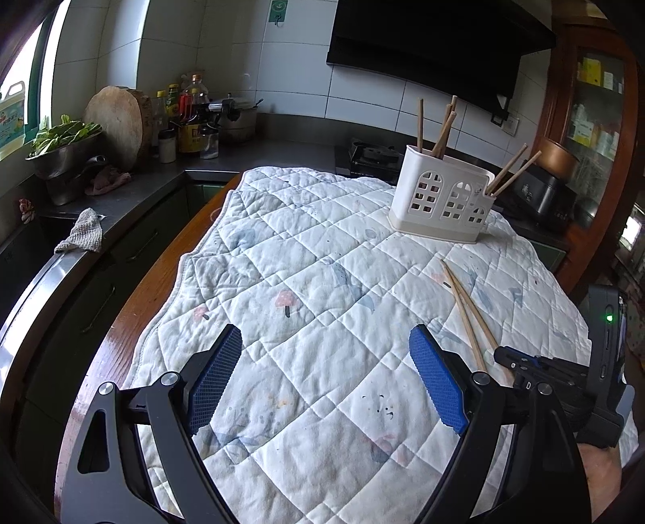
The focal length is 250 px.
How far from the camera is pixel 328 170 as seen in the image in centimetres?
70.9

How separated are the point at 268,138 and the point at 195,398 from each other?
1140 mm

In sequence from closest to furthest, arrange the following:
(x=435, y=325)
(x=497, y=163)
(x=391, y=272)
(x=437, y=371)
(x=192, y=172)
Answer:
1. (x=437, y=371)
2. (x=435, y=325)
3. (x=391, y=272)
4. (x=192, y=172)
5. (x=497, y=163)

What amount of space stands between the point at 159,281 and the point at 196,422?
0.841ft

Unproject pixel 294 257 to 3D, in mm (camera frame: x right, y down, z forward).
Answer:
(-40, -5, 320)

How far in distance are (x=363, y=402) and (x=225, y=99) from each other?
0.998 m

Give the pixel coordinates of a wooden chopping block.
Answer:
(119, 125)

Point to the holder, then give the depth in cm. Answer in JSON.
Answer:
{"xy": [442, 202], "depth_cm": 38.1}

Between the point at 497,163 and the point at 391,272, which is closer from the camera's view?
the point at 391,272

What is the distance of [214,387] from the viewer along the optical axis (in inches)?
3.23

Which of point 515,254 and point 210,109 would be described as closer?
point 515,254

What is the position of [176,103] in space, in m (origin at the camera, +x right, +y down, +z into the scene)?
(-0.547, -0.578, 0.654)

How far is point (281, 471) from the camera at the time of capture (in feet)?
0.409

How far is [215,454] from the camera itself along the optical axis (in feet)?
0.411

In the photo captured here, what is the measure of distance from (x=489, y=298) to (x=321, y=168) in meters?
0.587

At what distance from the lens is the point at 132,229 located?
42.4 cm

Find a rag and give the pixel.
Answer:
(83, 234)

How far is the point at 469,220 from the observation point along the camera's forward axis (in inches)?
15.91

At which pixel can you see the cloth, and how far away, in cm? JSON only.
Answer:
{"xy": [282, 262], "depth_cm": 30.9}

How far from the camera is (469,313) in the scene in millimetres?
279

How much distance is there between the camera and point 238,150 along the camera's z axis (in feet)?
2.600
